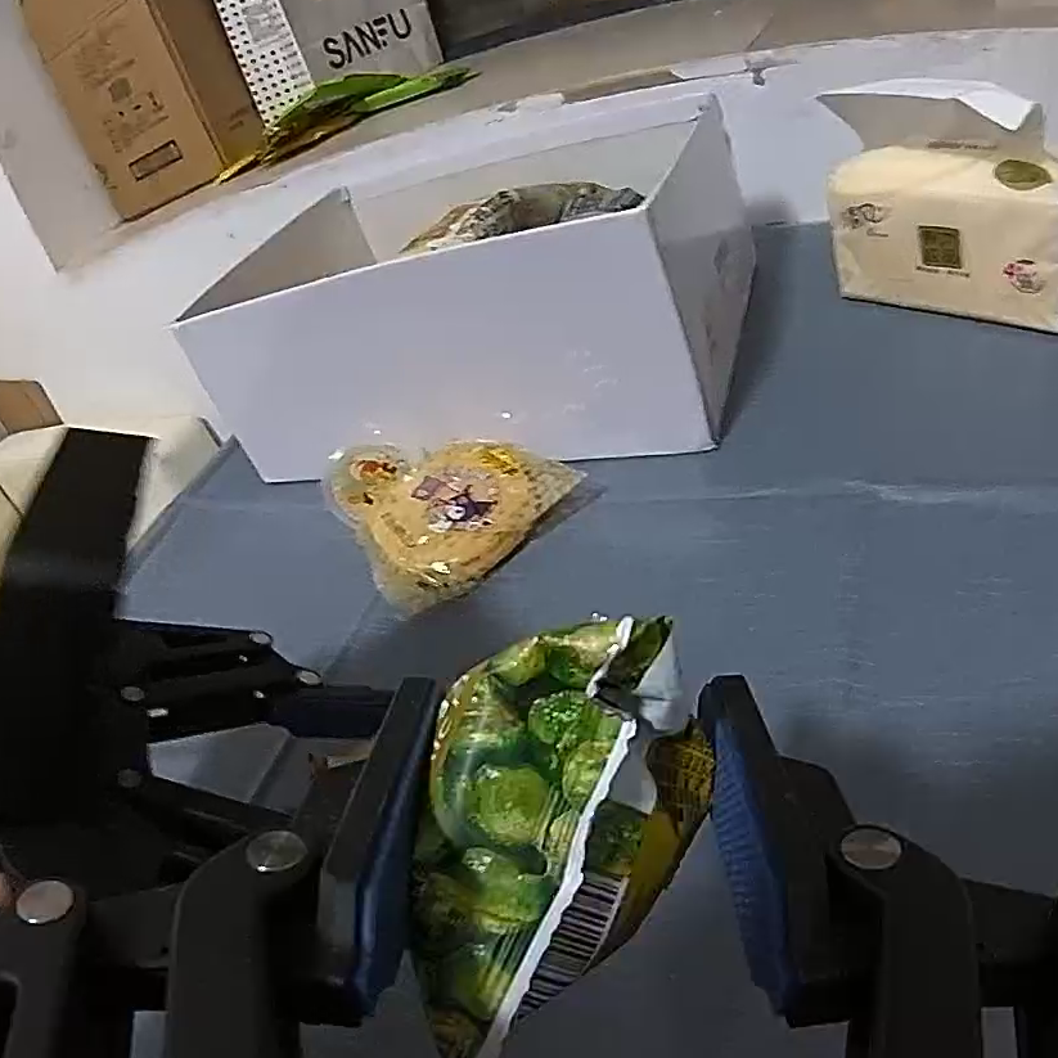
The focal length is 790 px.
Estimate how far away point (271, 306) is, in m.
0.362
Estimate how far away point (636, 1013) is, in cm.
17.8
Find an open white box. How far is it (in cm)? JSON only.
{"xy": [478, 354], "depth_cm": 34.8}
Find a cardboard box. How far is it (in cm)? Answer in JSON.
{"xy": [131, 58], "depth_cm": 75.1}
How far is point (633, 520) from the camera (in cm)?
33.2
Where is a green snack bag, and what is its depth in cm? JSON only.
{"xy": [555, 831], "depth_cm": 9.1}
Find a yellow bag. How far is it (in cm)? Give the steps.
Pixel: (446, 514)
Opposite edges: (361, 547), (532, 453)
Size in pixels = √((532 − 361)² + (547 − 453)²) = 195 px
Physical size ≈ 9.0 cm
Distance from the camera = focal length × physical size ÷ size in pixels = 790 × 9.0 ÷ 195 = 36.5 cm
